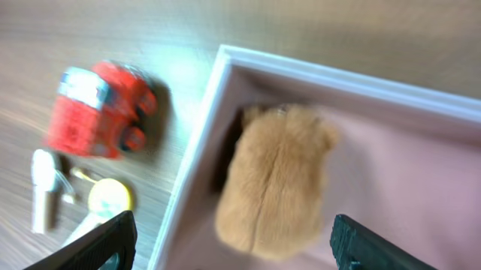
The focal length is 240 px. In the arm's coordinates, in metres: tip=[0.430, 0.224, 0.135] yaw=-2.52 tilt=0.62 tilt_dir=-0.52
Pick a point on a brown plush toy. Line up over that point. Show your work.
Brown plush toy: pixel (273, 180)
Where the gripper would land: (262, 204)
Error right in the picture ~ 0.007 m
Error up in the picture ~ 0.013 m
Picture right, in the arm's axes = (cos(yaw), sin(yaw)) = (cos(-2.52), sin(-2.52)) = (-0.813, -0.582)
Picture up, in the arm's axes = (-sin(yaw), cos(yaw)) = (0.582, -0.813)
Move = error right * picture right + error up * picture up = 0.007 * (-0.813, -0.582) + 0.013 * (0.582, -0.813) = (0.002, -0.015) m
Goal = tip + move = (0.430, 0.224) + (0.002, -0.015) = (0.432, 0.209) m
Length of the move = sqrt(0.002**2 + (-0.015)**2) = 0.015 m
Lined up already (within 0.02 m)? 0.015 < 0.02, so yes
